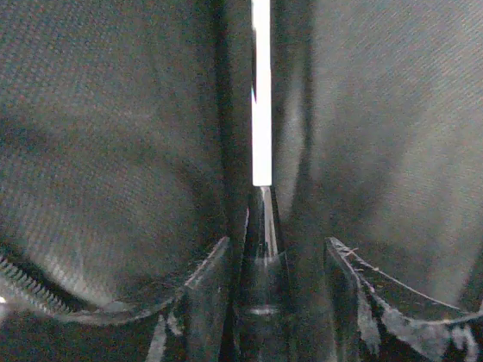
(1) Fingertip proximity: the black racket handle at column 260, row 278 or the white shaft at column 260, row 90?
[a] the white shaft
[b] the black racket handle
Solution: [b]
